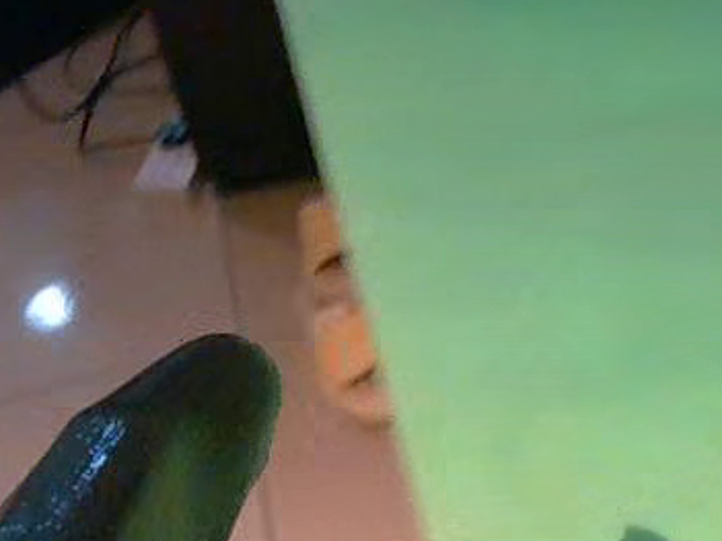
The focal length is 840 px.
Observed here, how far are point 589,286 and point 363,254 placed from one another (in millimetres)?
75

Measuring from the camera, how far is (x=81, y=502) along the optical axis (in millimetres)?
68

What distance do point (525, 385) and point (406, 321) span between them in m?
0.043

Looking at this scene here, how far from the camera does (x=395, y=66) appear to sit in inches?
14.24

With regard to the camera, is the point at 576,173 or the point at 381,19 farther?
the point at 381,19

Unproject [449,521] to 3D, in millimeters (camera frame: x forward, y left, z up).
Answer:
(209, -23, -64)

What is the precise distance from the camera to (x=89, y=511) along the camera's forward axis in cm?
6.7

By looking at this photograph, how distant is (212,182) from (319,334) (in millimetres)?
304

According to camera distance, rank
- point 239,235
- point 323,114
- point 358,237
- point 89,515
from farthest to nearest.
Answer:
point 239,235 > point 323,114 > point 358,237 > point 89,515

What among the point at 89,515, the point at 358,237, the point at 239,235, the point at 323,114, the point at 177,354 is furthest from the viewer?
the point at 239,235

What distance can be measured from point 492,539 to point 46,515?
15.7cm

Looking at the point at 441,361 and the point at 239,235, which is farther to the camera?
the point at 239,235

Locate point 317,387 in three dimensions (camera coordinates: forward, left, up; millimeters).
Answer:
(910, 45, -129)

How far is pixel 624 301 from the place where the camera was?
25.9cm

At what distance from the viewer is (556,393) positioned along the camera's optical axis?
0.771 feet

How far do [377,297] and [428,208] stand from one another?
1.84 inches

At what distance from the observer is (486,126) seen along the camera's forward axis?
0.329m

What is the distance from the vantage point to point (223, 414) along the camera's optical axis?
0.090 m

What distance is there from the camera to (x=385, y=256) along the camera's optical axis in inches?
10.94

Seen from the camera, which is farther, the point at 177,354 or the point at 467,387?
the point at 467,387

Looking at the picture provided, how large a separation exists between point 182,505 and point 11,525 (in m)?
0.015

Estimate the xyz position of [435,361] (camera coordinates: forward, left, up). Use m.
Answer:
(0.245, -0.022, -0.027)

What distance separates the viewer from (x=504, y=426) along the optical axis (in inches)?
8.98
